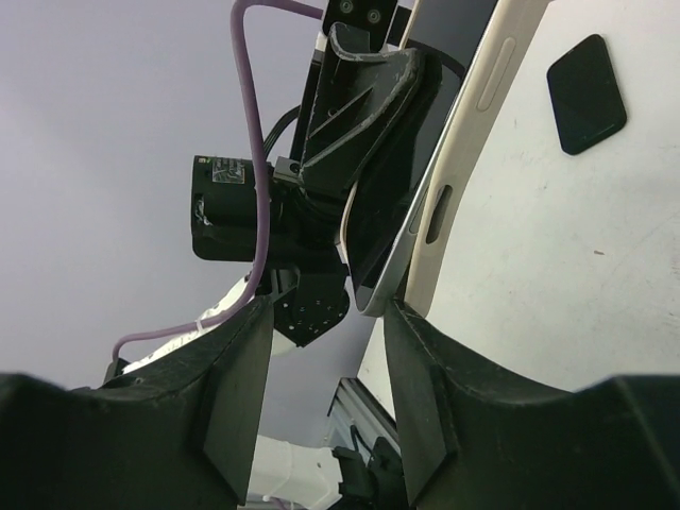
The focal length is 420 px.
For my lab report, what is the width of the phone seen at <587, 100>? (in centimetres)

7.8

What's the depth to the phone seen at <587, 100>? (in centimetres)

50.5

